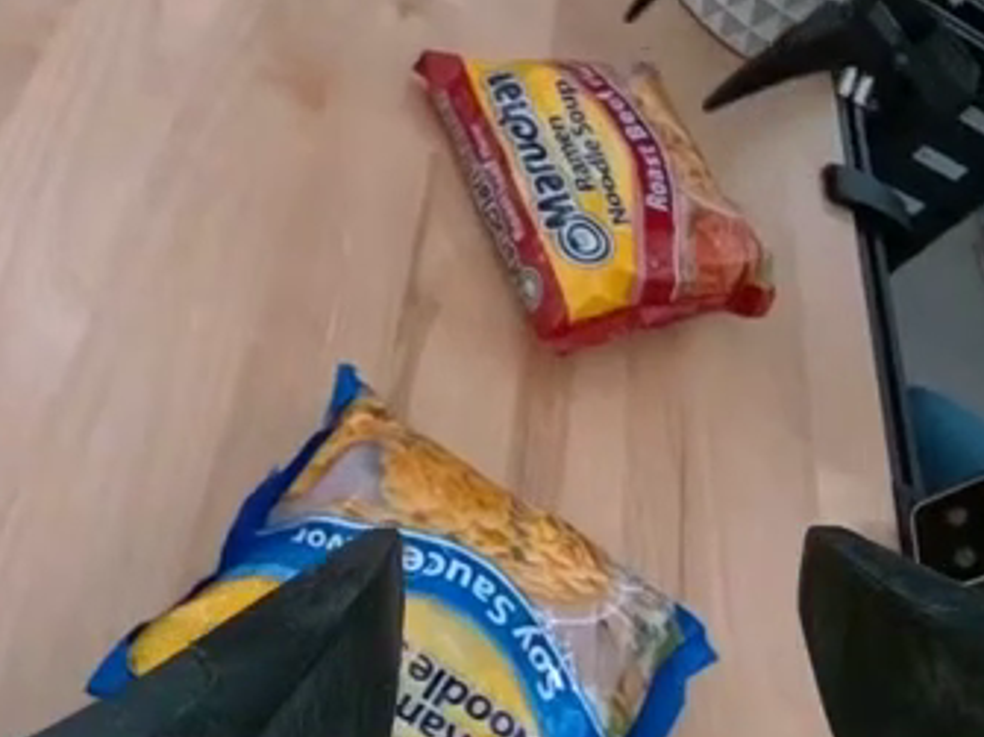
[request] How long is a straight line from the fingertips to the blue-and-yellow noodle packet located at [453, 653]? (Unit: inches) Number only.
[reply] 5.2
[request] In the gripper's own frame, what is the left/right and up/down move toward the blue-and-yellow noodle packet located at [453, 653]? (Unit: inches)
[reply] left by 1.1; down by 3.1
